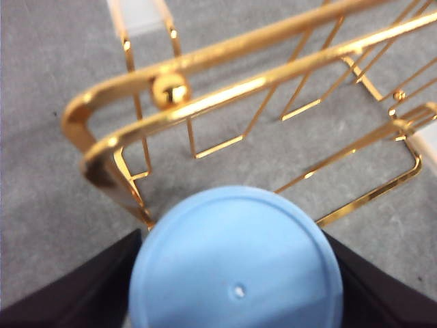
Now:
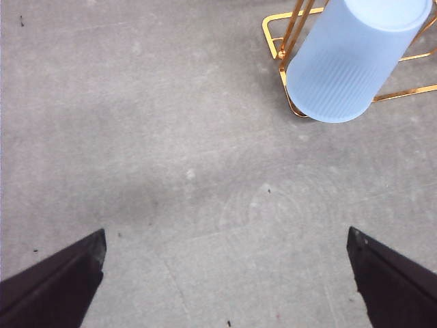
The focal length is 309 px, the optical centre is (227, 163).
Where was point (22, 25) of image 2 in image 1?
out of view
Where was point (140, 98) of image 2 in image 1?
out of view
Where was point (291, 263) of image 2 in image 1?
out of view
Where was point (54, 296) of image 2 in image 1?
on the gripper
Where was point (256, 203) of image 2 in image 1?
out of view
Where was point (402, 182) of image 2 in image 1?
out of view
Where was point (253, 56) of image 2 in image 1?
[106, 211]
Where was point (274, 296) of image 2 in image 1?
out of view
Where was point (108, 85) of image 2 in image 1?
out of view
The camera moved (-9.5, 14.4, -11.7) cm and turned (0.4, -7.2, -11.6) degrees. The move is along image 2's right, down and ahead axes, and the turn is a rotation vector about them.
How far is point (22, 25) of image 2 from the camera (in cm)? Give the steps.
In image 1: out of view, so can't triangulate
Depth by eye: about 34.4 cm
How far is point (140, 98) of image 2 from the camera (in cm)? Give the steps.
In image 1: out of view, so can't triangulate
Depth by eye: about 32.9 cm
